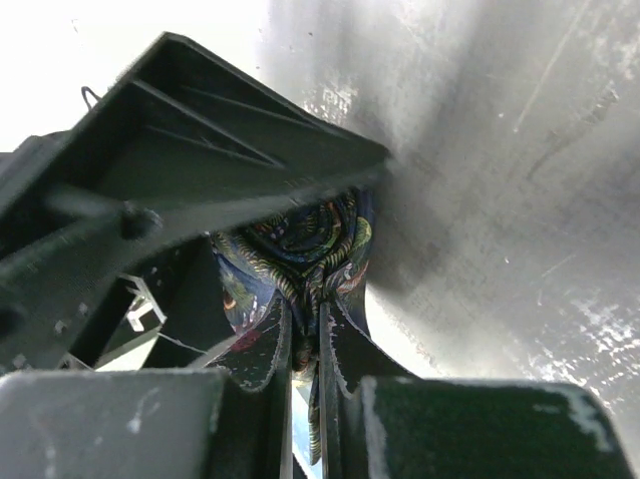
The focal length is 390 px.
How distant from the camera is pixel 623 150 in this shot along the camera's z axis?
0.07 meters

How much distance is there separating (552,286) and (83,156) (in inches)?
5.03

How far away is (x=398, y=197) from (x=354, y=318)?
0.05m

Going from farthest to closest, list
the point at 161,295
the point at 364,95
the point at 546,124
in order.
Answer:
1. the point at 161,295
2. the point at 364,95
3. the point at 546,124

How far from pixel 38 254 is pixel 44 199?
0.02m

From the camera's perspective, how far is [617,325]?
92mm

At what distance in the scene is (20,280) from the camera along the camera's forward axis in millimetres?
82

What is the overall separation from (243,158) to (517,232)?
3.20 inches

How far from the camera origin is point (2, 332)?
83 mm

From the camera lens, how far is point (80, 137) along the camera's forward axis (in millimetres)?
101

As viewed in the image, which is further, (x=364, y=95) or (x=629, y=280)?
(x=364, y=95)

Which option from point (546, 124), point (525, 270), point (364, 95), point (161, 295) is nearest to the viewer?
point (546, 124)

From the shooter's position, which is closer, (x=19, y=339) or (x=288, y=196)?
(x=19, y=339)

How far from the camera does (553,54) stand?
77 millimetres

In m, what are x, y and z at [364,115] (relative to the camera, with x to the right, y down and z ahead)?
(0.015, -0.043, 0.135)

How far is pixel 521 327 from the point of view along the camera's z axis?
118mm

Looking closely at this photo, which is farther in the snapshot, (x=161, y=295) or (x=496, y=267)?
(x=161, y=295)

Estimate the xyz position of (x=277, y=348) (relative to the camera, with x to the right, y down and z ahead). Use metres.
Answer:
(-0.010, 0.025, 0.089)

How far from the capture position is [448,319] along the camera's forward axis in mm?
148

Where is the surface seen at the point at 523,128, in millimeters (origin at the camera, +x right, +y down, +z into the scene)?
(47, -25, 90)

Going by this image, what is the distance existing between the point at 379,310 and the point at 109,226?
0.13m

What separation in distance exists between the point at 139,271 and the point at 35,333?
0.228 ft

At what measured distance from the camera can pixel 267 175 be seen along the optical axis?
0.12 meters
